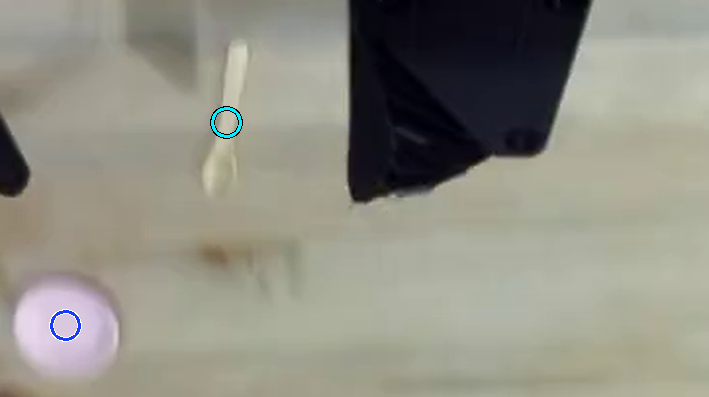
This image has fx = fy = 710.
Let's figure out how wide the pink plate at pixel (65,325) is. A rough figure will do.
8 centimeters.
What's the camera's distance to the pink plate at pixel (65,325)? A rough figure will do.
55 centimeters.
